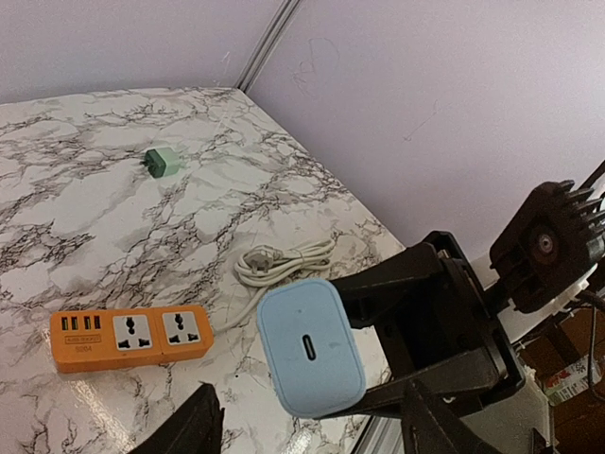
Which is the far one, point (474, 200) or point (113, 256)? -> Point (474, 200)
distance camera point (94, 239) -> 314 mm
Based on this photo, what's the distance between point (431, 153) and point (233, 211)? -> 453 mm
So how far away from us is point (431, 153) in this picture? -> 665 mm
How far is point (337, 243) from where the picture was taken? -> 576 mm
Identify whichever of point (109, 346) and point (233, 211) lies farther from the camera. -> Point (233, 211)
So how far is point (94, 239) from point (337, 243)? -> 399 mm
